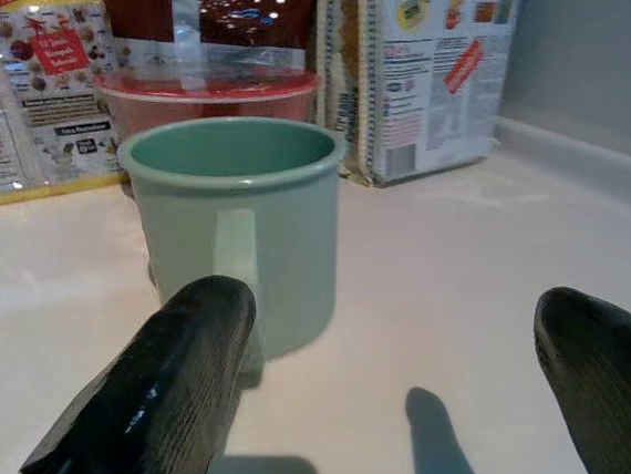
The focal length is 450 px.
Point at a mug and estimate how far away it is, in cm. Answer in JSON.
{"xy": [237, 193], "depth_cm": 14.7}
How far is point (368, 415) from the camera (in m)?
0.168
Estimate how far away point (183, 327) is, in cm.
7.3
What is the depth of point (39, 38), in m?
0.273
